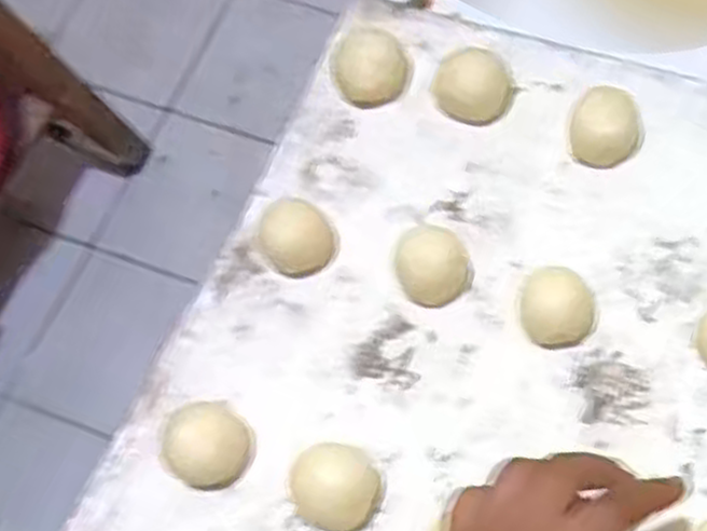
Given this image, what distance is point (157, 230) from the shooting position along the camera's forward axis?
1915 millimetres

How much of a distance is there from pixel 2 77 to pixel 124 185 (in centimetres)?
31.3

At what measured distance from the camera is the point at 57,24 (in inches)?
77.71

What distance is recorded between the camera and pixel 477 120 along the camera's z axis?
58.6 centimetres

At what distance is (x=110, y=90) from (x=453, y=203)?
55.61 inches

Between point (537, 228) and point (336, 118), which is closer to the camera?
point (537, 228)

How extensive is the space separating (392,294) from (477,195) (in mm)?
87

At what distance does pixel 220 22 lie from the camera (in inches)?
76.51

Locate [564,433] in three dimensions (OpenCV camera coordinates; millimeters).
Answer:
(124, 99, 484)

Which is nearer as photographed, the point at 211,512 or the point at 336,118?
the point at 211,512

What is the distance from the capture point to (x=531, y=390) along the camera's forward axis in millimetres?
497

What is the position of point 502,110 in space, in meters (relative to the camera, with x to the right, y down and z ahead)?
(0.104, -0.105, 0.586)

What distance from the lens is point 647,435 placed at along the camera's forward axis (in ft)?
1.546

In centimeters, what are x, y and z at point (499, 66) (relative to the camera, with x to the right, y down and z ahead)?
(10.3, -13.6, 59.7)

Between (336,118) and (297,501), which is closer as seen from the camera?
(297,501)

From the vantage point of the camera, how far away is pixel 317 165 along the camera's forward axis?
0.609m

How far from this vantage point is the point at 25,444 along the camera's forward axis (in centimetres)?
167.8

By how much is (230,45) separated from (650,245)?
4.960 feet

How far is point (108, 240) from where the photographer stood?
73.45 inches

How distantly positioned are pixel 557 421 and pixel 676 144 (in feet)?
0.672

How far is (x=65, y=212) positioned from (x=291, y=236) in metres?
1.365
